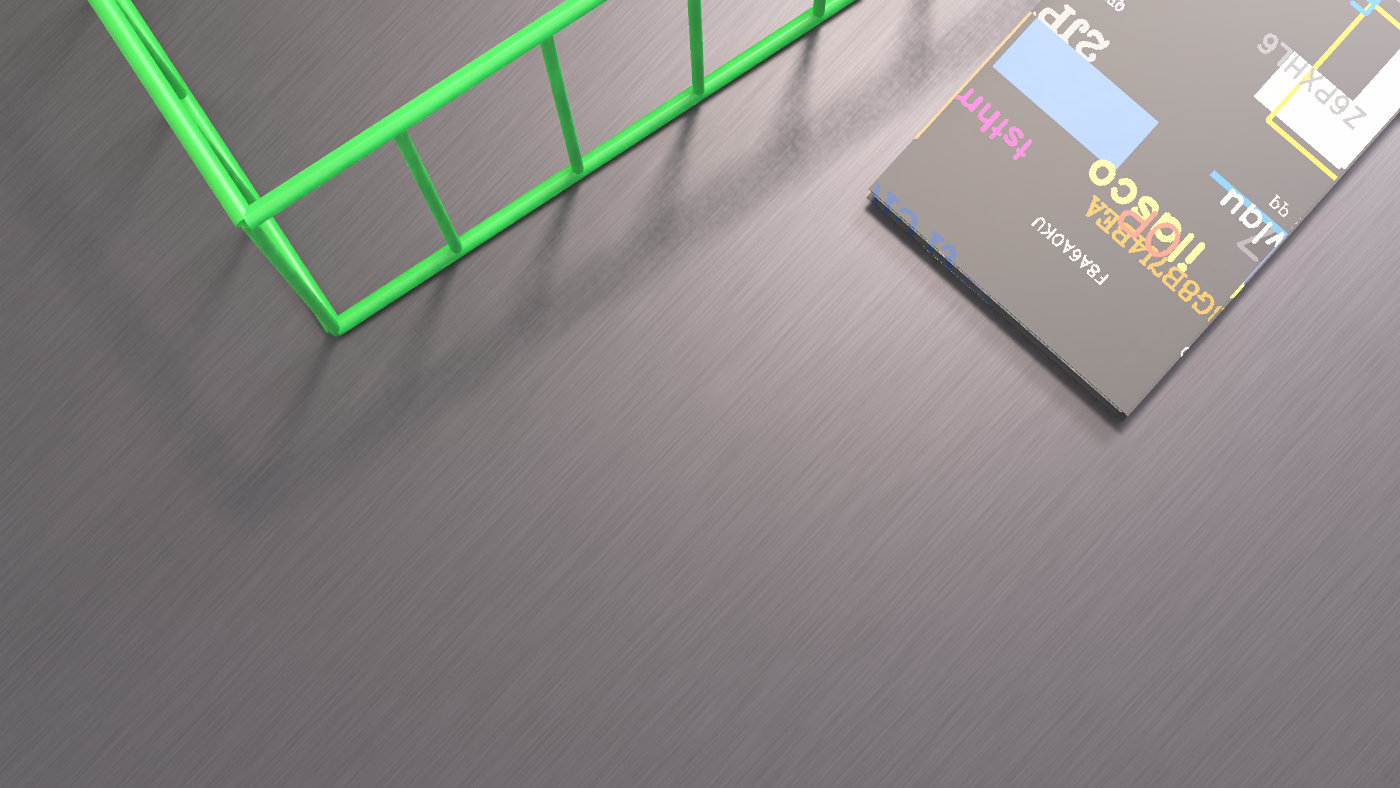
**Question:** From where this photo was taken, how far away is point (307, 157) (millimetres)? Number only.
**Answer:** 1030

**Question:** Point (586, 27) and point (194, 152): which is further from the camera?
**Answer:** point (586, 27)

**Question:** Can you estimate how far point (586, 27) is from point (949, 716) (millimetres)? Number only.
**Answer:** 276

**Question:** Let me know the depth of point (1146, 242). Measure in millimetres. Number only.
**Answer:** 1007

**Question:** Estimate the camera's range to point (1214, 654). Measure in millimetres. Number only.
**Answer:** 1001

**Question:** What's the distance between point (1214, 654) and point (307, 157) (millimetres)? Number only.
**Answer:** 364

